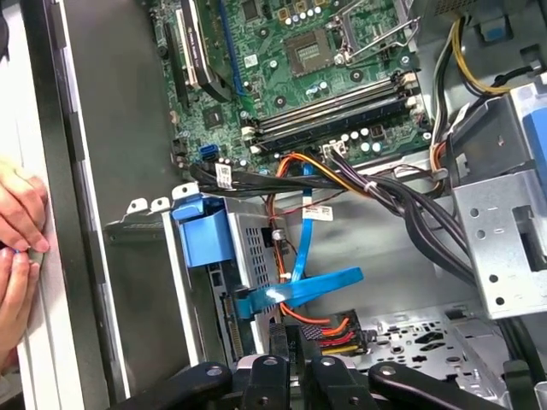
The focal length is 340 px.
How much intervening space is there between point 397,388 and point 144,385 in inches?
7.23

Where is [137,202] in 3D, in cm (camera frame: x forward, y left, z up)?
(20.7, 8.3, 0.5)

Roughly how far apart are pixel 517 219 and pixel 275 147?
209mm

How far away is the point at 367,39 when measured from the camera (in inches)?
12.29

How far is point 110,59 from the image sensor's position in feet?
0.901

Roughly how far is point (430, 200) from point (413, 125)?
0.328ft

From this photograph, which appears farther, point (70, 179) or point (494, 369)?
point (70, 179)

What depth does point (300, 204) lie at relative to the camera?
318mm

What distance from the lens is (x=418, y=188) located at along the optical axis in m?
0.307

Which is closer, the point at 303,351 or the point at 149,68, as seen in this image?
the point at 303,351

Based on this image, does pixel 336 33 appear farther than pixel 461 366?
Yes

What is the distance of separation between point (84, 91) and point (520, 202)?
25.6cm

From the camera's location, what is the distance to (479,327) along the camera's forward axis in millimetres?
254

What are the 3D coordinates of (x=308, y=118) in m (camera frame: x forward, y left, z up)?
(0.318, -0.035, 0.086)

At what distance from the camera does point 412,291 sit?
1.021 feet

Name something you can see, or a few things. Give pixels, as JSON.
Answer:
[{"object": "wires", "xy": [312, 320]}]

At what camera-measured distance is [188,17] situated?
288 mm

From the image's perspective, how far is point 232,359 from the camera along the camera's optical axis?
0.190m
